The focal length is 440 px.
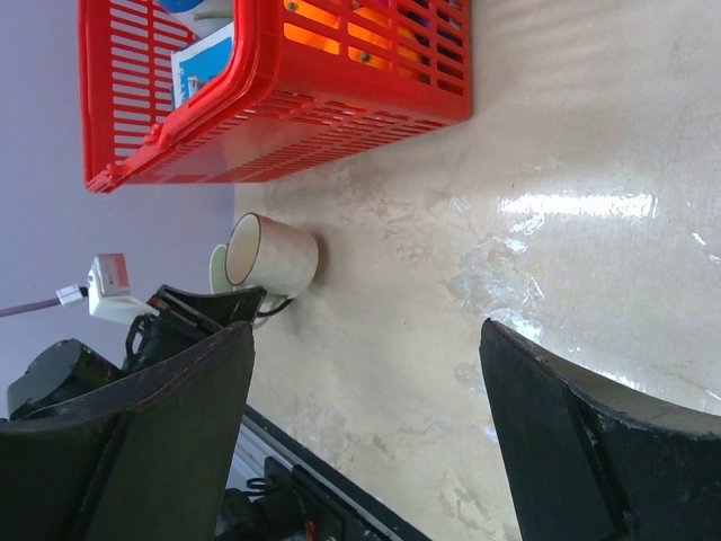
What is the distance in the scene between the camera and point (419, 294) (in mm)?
457

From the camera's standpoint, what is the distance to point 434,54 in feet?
1.134

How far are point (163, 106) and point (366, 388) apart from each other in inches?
18.14

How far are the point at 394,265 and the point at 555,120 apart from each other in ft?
0.702

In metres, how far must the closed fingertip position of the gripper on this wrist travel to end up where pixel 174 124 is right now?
0.223

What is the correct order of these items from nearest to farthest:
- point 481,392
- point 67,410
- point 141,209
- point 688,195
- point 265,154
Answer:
point 67,410, point 688,195, point 481,392, point 265,154, point 141,209

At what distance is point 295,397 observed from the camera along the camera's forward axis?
0.649 meters

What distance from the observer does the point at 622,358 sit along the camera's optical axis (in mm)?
313

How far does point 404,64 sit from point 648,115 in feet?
0.559

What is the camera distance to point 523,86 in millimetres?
362

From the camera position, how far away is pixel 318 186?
586 millimetres

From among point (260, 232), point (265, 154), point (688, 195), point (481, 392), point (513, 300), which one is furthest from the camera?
point (260, 232)

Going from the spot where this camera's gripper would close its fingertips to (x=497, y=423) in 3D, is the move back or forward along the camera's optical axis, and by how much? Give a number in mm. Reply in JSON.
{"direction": "back", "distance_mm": 21}

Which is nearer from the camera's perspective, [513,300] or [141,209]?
[513,300]

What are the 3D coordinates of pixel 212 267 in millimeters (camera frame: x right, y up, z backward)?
(-225, 14, -633)

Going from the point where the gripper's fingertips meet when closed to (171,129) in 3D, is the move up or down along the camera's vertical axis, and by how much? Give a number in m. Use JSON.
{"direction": "up", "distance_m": 0.117}

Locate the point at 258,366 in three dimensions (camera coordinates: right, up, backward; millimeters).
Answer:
(-184, -148, -734)

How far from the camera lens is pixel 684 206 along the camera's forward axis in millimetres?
282

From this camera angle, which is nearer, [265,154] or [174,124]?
[174,124]

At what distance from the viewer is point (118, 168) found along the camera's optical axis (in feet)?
1.403

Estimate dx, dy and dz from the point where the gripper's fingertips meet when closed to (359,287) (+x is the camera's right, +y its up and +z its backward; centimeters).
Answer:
(-1.0, 0.5, -38.0)

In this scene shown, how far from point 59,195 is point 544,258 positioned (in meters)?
0.660

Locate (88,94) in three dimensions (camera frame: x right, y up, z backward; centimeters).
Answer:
(-34.5, 22.5, -53.8)

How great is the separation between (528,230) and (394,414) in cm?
25.1

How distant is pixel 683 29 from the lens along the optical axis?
279 millimetres

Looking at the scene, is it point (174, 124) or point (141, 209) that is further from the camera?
point (141, 209)

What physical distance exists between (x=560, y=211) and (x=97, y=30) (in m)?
0.580
